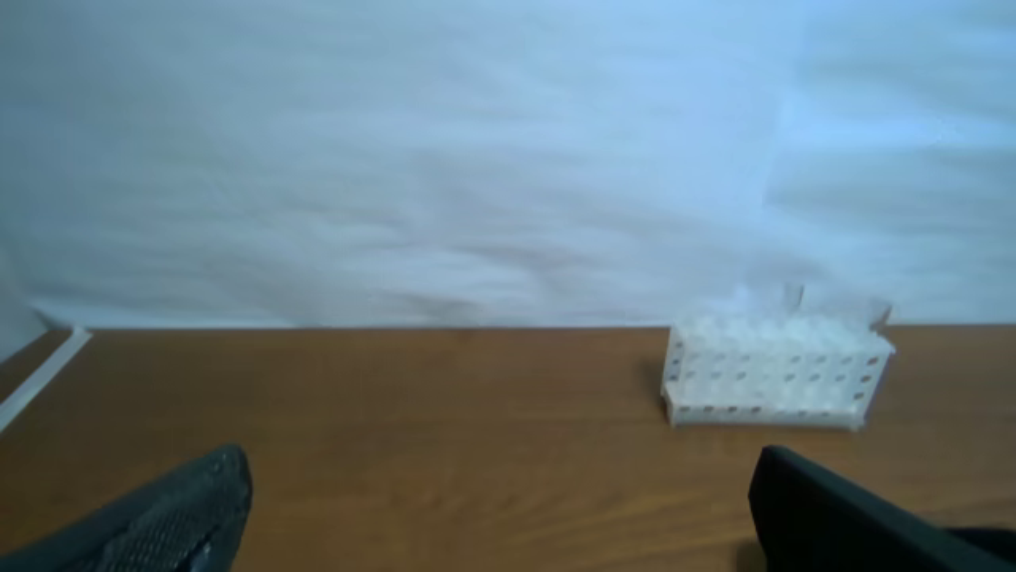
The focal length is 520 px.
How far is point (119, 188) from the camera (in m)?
0.579
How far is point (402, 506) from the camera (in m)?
0.408
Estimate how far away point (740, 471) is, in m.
0.436
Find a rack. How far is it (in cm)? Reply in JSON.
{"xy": [775, 369], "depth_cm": 45.9}
